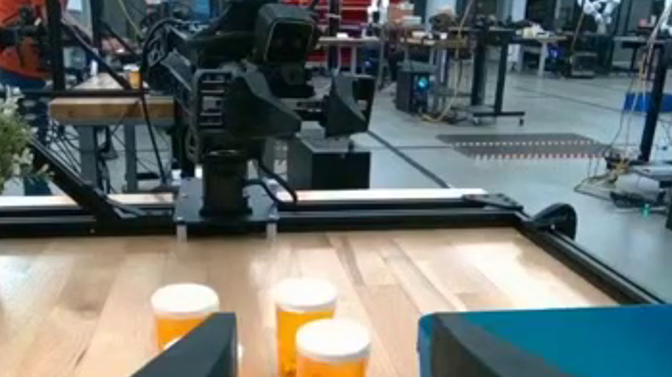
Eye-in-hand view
forward gap from the jaw tips along the tool axis to the white cap at pixel (334, 339): 23.8 cm
